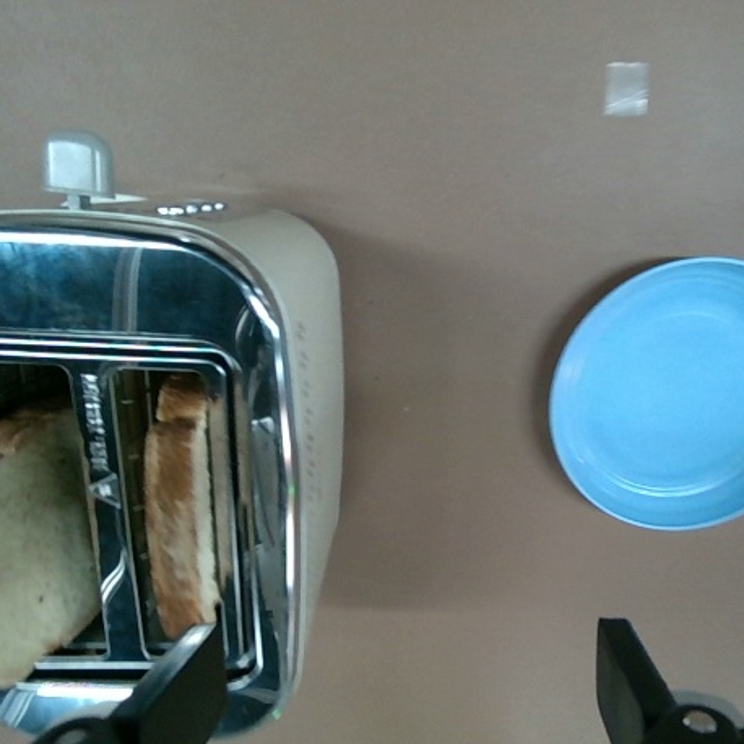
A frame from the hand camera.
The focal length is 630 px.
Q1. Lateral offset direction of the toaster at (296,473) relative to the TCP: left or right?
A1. left

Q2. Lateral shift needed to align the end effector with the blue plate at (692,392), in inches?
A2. right: 7

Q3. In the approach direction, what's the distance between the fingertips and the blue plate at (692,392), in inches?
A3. 11

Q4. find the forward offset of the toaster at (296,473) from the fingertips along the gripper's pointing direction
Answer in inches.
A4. 4

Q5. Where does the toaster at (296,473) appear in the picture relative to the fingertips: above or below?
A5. above

